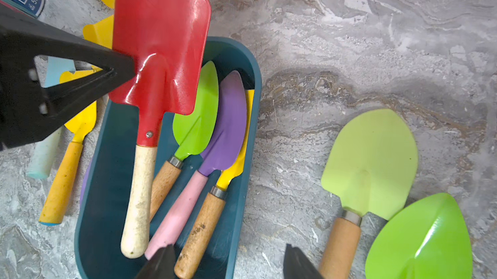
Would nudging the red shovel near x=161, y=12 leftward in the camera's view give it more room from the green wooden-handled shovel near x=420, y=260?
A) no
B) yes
B
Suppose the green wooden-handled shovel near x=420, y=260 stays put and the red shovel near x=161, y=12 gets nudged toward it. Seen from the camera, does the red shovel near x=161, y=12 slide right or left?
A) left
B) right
B
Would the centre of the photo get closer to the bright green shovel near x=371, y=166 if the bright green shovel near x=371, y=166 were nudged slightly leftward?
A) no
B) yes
B
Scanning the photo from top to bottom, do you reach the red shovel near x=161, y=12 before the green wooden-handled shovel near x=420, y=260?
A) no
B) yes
B
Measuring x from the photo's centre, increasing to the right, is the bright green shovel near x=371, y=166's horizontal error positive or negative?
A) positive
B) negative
A
